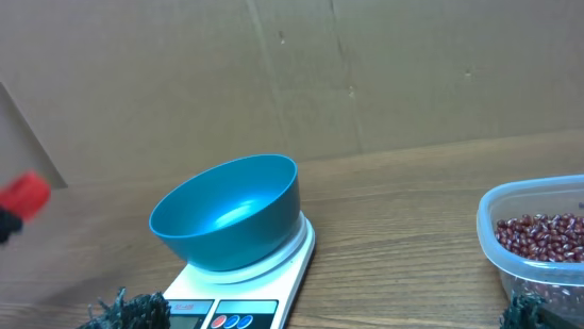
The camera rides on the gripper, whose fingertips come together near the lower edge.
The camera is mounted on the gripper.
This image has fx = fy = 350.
Compared with the fingertips, the blue bowl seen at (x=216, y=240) sits off to the side by 11.4 cm left.
The forward distance from the fingertips along the gripper's axis to the blue bowl is 19.9 cm.
The depth of the scale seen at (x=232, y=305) is 34.3 cm.
Compared with the jaws, the scale is off to the left.
